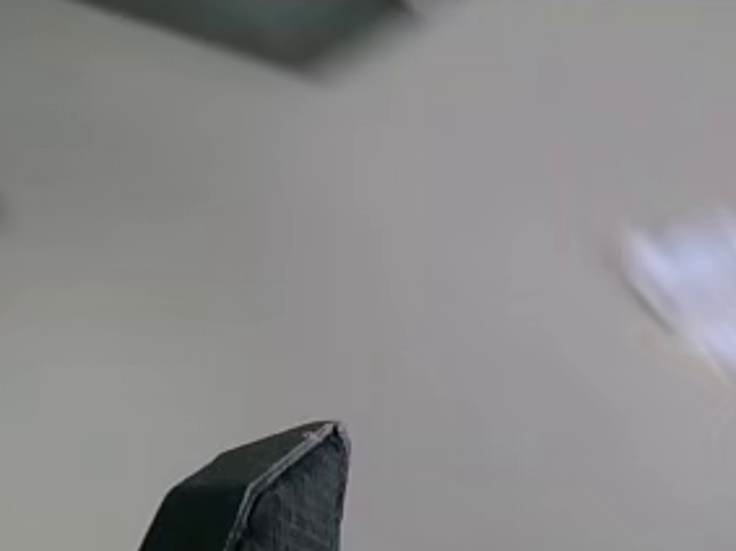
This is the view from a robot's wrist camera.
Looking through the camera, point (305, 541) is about 84 mm away.
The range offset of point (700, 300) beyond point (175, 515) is 188 mm.
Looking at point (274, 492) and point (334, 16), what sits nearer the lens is point (274, 492).
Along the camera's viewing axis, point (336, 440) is 97 mm out.
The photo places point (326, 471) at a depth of 92 mm.
